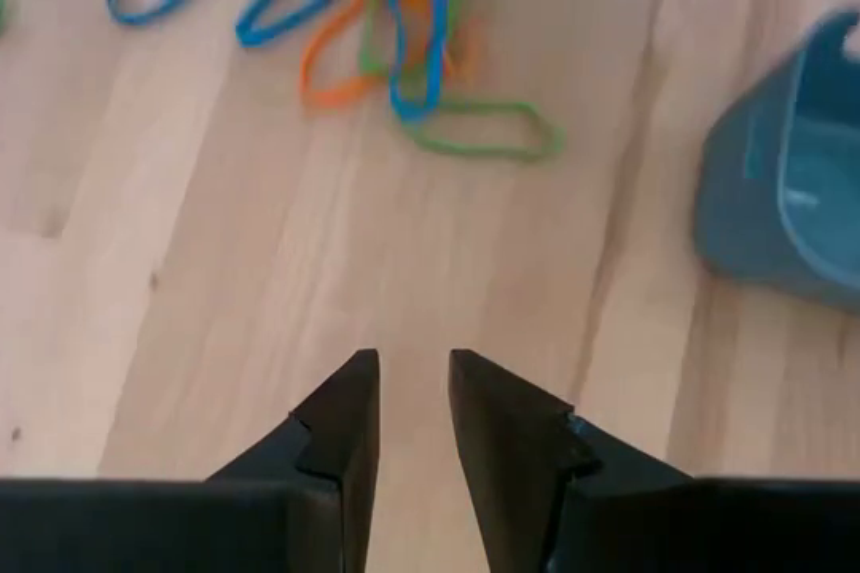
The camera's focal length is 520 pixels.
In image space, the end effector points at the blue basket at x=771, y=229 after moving up.
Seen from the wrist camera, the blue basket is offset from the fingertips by 134 millimeters to the right.
